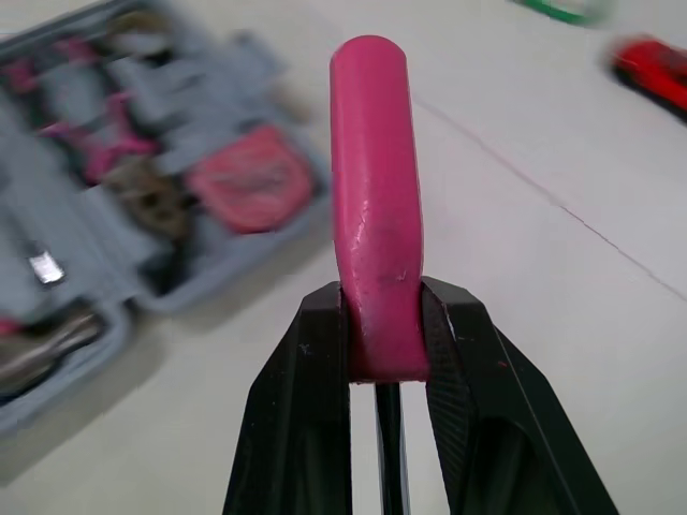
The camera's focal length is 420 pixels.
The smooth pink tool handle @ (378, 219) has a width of 1.9 centimeters.
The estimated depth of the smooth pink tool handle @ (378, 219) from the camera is 9.4 centimeters.
